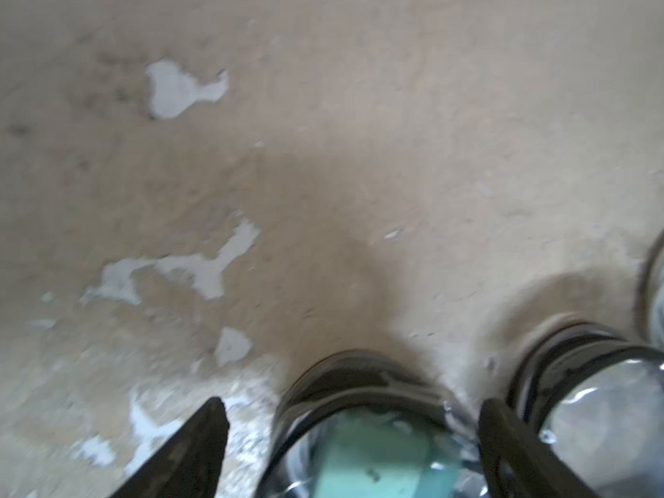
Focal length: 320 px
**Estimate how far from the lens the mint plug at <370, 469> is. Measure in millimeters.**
103

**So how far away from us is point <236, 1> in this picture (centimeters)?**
12.9

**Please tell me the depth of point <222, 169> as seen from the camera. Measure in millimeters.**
132

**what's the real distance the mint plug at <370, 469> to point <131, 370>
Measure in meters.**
0.099

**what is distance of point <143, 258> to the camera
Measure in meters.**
0.133

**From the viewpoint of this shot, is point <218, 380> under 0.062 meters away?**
No

